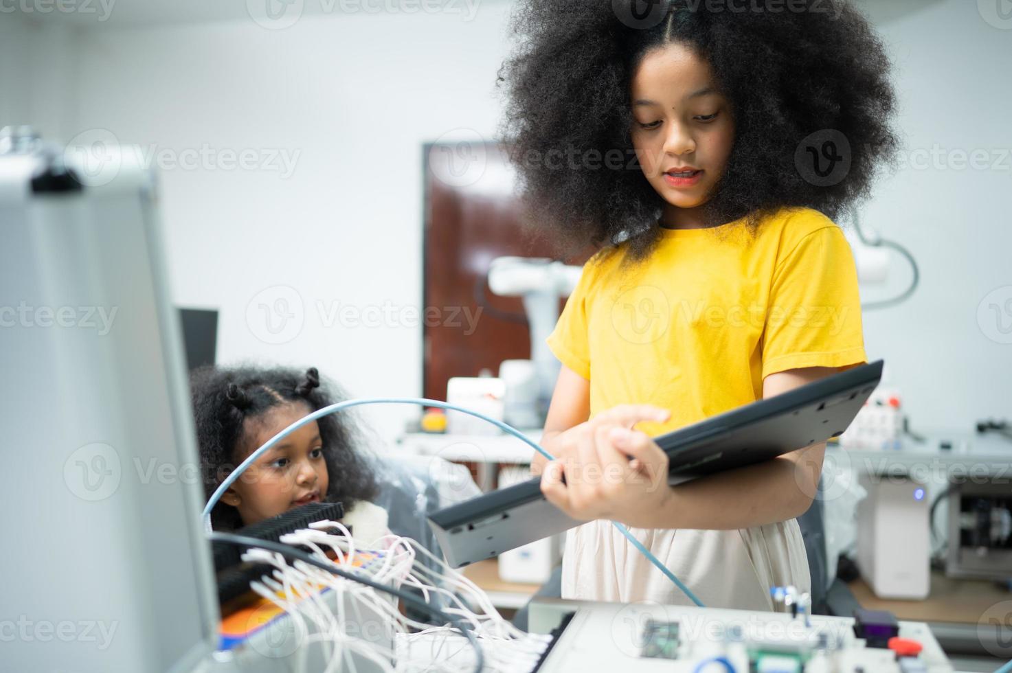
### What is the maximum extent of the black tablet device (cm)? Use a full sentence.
Taking its longest dimension, the black tablet device measures about 41 cm.

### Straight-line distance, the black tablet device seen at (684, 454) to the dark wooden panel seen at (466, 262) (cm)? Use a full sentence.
The vector from the black tablet device seen at (684, 454) to the dark wooden panel seen at (466, 262) has a length of 311 cm.

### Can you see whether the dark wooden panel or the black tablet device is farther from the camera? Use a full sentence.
Between the dark wooden panel and the black tablet device, the object deeper in the scene is the dark wooden panel.

